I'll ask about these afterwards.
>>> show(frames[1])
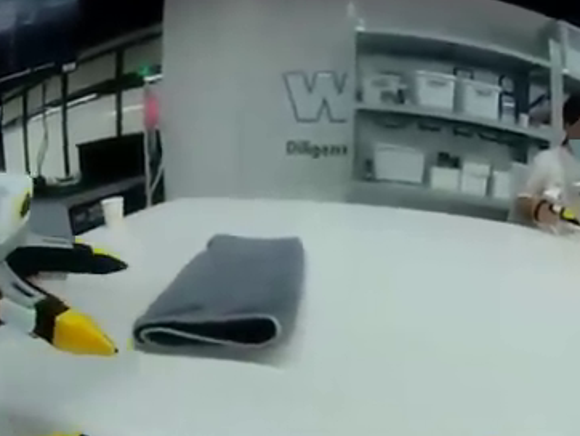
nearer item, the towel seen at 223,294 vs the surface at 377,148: the towel seen at 223,294
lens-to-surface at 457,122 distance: 8 feet
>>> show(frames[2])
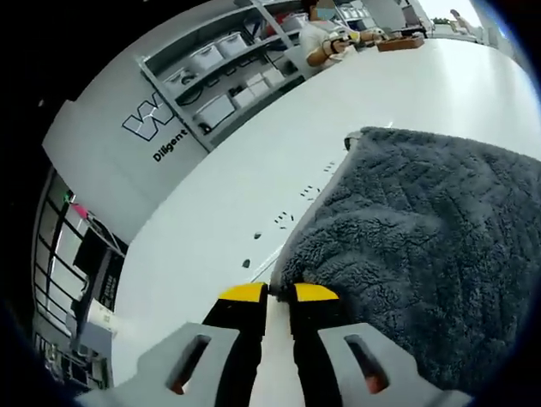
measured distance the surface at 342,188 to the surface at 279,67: 9 feet
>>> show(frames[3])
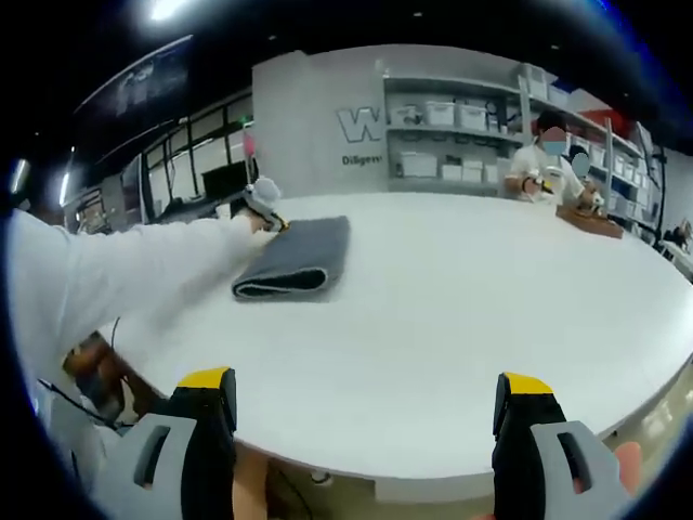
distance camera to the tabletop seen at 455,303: 1 foot
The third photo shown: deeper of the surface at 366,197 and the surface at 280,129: the surface at 280,129
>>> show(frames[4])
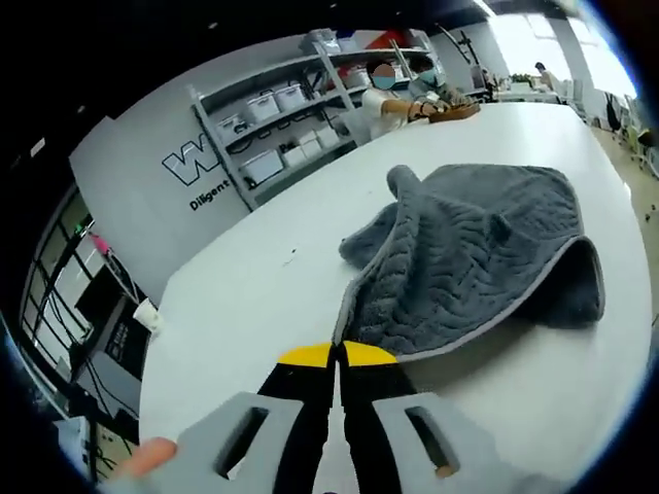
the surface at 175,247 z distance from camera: 7 feet
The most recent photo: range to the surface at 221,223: 8 feet
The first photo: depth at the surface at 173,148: 10 feet
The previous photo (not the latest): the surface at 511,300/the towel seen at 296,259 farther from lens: the towel seen at 296,259
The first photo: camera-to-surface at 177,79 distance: 9 feet
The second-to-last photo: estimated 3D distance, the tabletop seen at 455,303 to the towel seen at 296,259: 1 foot
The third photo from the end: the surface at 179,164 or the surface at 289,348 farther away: the surface at 179,164
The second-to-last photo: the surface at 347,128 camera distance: 8 feet
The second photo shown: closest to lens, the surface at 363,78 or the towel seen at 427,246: the towel seen at 427,246
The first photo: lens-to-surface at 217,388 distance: 1 foot
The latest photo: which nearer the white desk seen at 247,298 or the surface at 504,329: the surface at 504,329
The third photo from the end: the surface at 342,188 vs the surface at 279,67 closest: the surface at 342,188
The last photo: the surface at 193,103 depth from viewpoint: 6 feet
